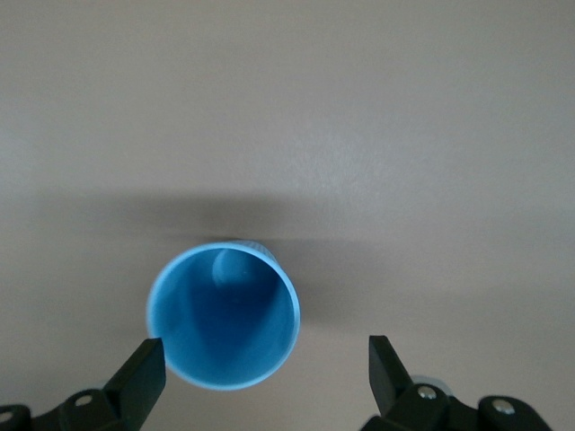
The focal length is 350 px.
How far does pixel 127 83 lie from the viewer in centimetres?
28.8

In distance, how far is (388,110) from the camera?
0.966 ft

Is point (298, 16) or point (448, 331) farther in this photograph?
point (448, 331)

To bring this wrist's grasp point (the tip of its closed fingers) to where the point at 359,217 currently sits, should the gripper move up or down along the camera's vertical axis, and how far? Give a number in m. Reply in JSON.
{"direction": "up", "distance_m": 0.059}

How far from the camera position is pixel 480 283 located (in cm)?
30.7

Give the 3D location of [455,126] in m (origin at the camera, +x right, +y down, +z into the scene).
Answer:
(0.142, -0.078, 0.296)

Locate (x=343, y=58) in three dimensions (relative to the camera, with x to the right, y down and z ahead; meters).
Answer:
(0.045, -0.133, 0.290)

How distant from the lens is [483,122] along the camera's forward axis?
0.296 meters

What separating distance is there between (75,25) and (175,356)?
27.7 centimetres

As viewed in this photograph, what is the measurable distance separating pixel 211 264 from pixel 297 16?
0.726ft

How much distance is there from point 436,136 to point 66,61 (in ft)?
1.042

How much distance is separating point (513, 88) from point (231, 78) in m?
0.241

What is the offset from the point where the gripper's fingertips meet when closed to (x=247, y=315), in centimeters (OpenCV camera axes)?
(-2.4, 2.3, 12.6)

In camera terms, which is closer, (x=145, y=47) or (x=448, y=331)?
(x=145, y=47)

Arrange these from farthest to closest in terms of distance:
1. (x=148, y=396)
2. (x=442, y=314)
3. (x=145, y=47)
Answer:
(x=442, y=314), (x=145, y=47), (x=148, y=396)

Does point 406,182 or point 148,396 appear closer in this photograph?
point 148,396

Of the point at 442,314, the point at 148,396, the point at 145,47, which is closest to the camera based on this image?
the point at 148,396

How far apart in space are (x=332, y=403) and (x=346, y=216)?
0.555 ft

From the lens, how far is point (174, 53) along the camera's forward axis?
28.7cm

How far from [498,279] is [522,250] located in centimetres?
3.4

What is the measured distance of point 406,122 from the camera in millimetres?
295

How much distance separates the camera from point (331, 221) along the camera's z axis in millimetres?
300

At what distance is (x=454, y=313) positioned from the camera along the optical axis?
308 mm

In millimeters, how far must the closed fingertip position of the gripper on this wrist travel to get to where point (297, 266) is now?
141

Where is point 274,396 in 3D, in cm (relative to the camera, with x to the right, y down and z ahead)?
(-1.4, 16.1, 31.0)

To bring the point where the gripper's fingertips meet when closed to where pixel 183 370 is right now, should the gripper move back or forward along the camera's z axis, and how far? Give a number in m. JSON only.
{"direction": "forward", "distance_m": 0.027}

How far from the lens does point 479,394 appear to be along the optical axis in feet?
1.030
